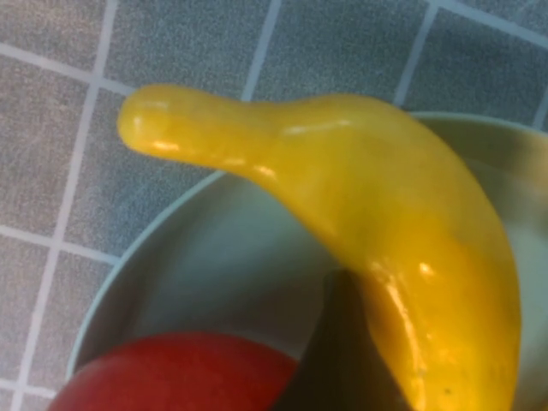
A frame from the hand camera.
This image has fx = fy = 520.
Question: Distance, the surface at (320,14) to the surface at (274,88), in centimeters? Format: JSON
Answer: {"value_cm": 2.2}

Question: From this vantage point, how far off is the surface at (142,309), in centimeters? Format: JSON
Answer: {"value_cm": 14.6}

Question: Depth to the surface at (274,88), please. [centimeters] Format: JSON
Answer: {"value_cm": 13.7}

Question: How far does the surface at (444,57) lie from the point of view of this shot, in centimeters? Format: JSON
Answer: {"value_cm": 13.7}

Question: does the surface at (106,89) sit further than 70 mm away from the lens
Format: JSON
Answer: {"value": true}

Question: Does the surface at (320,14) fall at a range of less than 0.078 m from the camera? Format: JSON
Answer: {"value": false}

